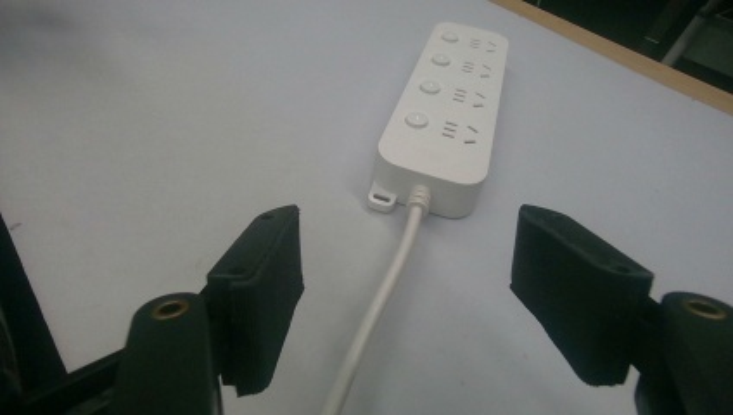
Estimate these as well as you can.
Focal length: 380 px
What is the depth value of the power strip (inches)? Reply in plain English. Maybe 10.0 in.
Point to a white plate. I can't see the white plate here.
